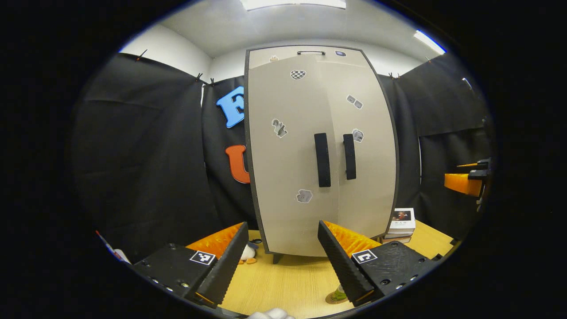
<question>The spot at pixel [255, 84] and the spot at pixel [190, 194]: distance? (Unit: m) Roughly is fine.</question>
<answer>0.87</answer>
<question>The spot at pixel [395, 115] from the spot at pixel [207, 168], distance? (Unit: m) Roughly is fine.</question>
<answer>1.63</answer>
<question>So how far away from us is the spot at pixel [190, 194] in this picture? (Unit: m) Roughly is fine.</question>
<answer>0.80</answer>
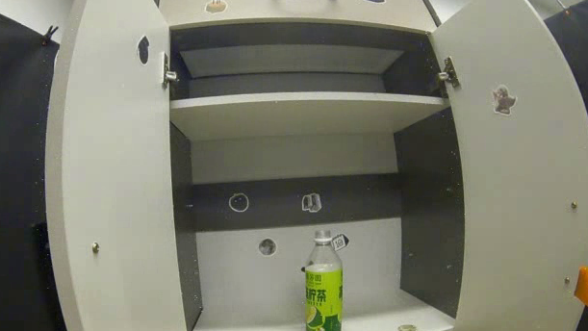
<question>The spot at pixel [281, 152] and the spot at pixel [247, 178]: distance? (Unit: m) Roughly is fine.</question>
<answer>0.10</answer>
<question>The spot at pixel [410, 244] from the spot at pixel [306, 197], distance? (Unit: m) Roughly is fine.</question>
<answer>0.27</answer>
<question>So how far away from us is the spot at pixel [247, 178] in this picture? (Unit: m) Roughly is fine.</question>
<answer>0.66</answer>
